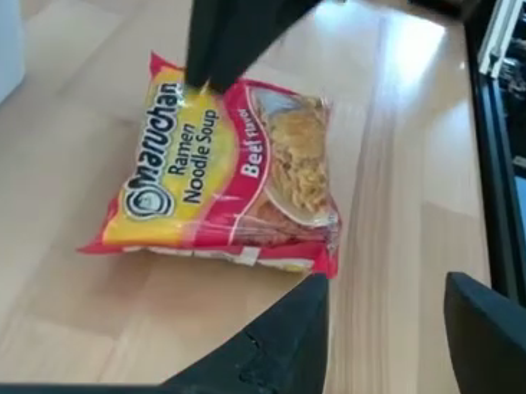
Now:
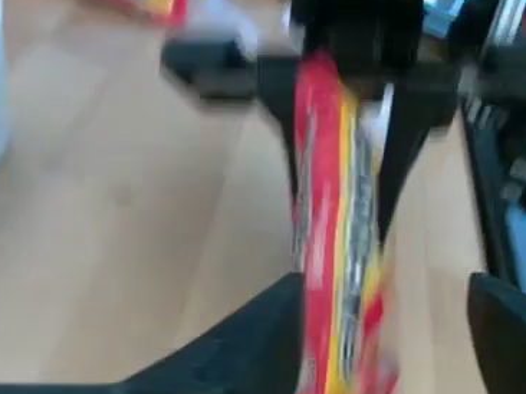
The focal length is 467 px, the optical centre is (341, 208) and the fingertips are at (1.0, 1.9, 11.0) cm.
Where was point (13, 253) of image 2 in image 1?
[23, 165]
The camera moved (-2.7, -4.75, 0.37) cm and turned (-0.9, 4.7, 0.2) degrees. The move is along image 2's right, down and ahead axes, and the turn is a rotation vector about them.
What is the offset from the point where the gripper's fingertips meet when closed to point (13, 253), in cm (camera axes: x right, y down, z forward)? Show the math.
Same point in image 1: (23, 165)
Lens distortion: small
Corrected for the turn = (23, 165) rotated by (0.9, -4.7, -0.2) degrees = (-37, 156)
Shift in y = 156 - 253 = -97 px
Pixels from centre = 156 - 208 = -52 px
Depth = (focal length · move down - pixels from centre · move ahead) / shift = (467 · (-4.75) - (-52) · 0.37) / (-97) = (-2218.25 - (-19.24)) / (-97) = -2199.01 / (-97) = 22.7 cm
Right of the camera ≈ -16.2 cm
Down from the camera ≈ 2.2 cm
From the fingertips = (right, down, depth) - fingertips = (-16.2, 2.2, 22.7) - (1.0, 1.9, 11.0) = (-17.2, 0.3, 11.7) cm
Is that point where the fingertips would close? no
